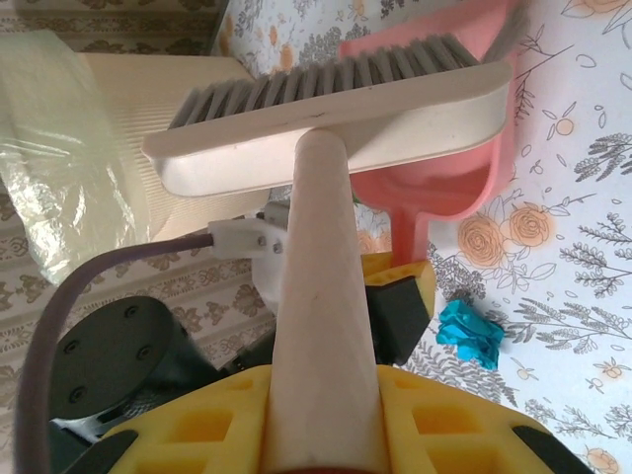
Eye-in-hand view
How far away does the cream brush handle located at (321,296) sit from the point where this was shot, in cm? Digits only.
9.1
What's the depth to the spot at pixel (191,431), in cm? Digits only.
7.5
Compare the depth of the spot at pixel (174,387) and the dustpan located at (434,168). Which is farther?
dustpan located at (434,168)
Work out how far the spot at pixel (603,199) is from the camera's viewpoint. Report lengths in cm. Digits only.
20.8
